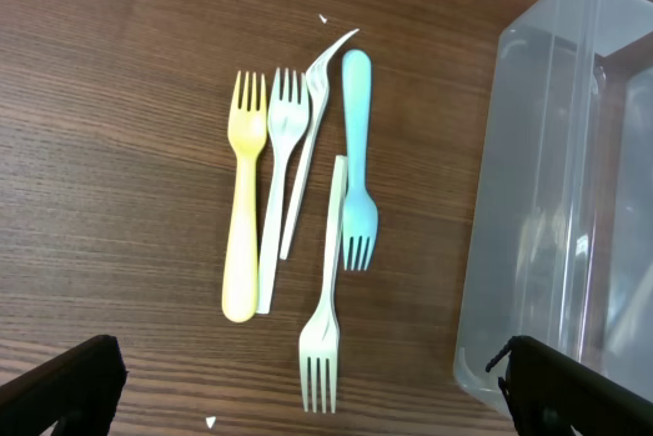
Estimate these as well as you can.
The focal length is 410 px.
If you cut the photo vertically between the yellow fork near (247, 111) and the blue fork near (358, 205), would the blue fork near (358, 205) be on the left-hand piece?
No
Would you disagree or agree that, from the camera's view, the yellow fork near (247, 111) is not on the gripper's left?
Disagree
